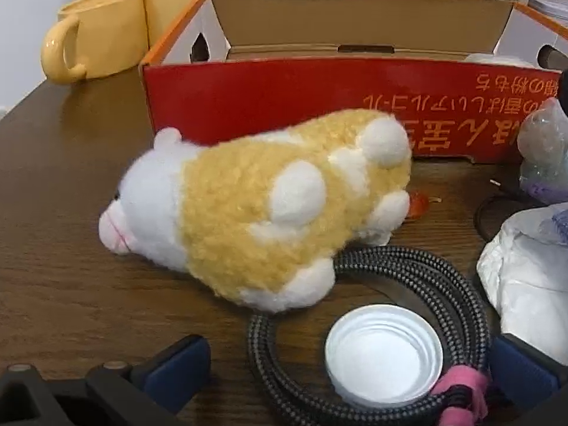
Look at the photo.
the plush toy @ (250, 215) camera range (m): 0.129
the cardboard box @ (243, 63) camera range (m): 0.205
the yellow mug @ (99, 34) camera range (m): 0.349
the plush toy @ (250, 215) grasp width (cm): 5.9
